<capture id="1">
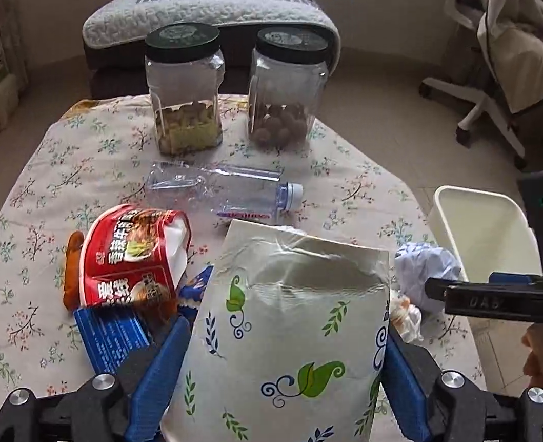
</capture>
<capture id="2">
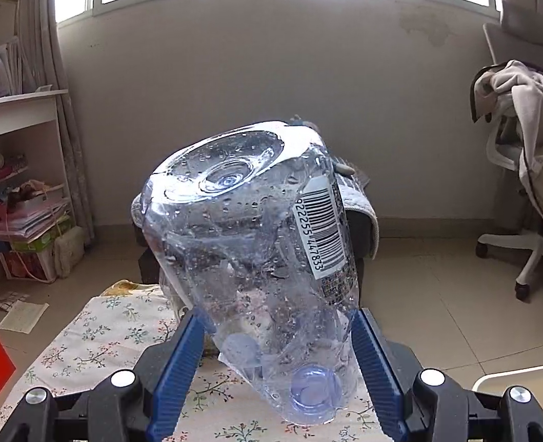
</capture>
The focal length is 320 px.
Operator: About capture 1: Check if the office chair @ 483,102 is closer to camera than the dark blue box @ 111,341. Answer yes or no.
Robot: No
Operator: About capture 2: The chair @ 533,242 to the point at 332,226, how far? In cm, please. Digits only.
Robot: 134.7
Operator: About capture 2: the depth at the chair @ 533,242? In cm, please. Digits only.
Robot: 94.7
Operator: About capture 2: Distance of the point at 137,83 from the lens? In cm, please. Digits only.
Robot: 110.9
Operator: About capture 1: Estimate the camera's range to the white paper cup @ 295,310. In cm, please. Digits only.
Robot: 8.7
